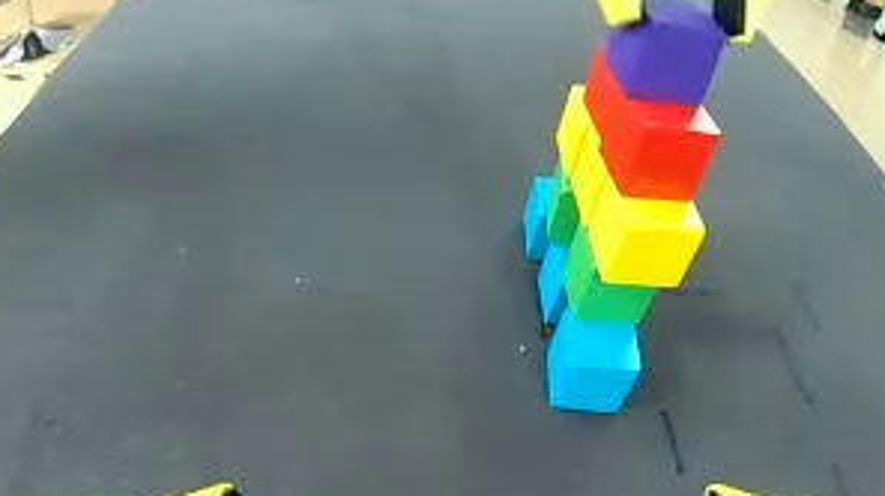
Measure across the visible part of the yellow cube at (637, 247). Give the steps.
Real size: about 2.9 cm
Edges: (630, 284), (648, 202)
Size in pixels = sqrt((648 - 630)^2 + (284 - 202)^2) = 84 px
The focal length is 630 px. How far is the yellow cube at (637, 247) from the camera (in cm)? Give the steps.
Distance = focal length * real size / size in pixels = 630 * 2.9 / 84 = 21.8 cm
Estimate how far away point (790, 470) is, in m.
0.251
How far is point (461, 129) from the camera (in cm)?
38.8
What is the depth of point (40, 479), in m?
0.184
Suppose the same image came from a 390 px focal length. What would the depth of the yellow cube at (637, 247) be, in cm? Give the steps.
Distance = focal length * real size / size in pixels = 390 * 2.9 / 84 = 13.5 cm
